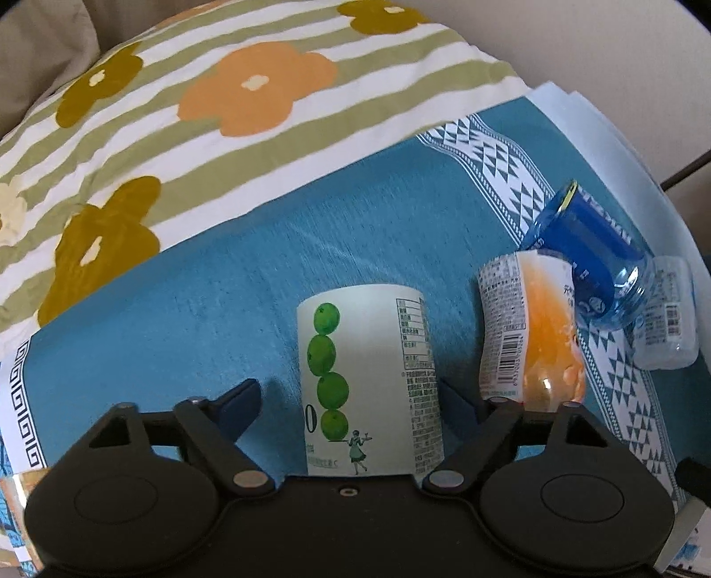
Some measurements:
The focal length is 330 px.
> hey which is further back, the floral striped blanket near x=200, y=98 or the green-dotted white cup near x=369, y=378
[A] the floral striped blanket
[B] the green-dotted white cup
[A]
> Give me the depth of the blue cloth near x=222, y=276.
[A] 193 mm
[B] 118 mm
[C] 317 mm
[A]
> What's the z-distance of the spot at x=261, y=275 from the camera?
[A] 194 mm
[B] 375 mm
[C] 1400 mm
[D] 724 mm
[A]
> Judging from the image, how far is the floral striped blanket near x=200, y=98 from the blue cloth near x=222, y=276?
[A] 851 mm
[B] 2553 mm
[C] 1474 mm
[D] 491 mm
[D]
